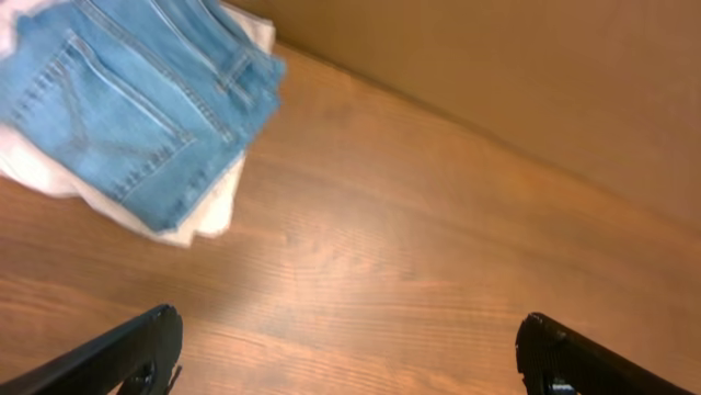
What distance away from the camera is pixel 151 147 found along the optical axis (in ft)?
1.069

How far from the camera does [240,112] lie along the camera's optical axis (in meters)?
0.355

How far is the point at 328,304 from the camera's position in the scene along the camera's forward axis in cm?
45.4

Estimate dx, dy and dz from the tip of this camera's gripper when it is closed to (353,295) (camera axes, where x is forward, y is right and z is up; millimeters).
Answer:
(371, 2, -93)

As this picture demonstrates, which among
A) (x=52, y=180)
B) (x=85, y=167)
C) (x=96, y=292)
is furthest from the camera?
(x=96, y=292)

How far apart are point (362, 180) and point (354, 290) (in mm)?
150

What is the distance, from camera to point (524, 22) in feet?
1.195

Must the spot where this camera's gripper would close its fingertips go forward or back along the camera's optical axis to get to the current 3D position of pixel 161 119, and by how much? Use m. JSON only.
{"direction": "forward", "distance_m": 0.235}

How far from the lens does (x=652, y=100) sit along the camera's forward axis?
418mm

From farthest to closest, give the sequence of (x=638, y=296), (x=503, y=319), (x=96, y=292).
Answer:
(x=638, y=296)
(x=503, y=319)
(x=96, y=292)

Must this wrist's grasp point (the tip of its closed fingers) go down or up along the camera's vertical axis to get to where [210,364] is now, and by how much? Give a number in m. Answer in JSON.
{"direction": "down", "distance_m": 0.153}

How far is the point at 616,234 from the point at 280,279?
61.2cm

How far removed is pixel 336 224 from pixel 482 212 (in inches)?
9.47

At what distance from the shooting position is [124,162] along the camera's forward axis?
320mm

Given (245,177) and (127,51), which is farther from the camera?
(245,177)

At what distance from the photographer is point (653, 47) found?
0.351 m

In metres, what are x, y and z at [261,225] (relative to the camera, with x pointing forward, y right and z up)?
(0.446, -0.114, -0.033)

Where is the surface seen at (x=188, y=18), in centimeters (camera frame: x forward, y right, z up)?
(34.8, -16.1, 17.8)

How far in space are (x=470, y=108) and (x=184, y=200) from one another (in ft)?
1.356

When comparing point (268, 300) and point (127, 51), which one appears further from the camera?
point (268, 300)

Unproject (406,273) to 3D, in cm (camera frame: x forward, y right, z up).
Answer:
(49.7, 7.6, -10.4)

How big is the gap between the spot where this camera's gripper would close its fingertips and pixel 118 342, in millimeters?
52

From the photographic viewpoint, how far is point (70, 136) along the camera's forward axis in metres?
0.315

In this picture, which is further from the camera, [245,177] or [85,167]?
[245,177]

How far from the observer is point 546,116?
1.651 ft

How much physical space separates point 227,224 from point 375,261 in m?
0.198

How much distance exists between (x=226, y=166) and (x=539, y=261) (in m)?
0.504
